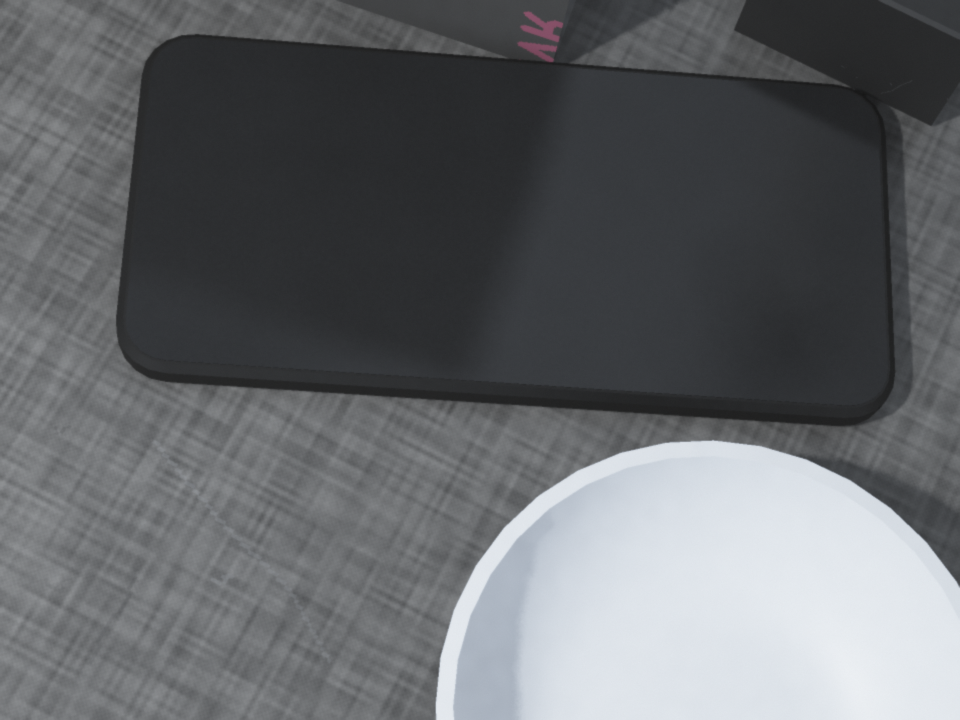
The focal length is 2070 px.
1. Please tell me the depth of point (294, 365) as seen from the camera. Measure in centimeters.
About 40.1 cm
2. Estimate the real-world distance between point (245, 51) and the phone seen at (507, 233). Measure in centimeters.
About 6.6 cm
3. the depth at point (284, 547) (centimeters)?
About 39.6 cm
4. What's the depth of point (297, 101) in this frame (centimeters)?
About 42.1 cm
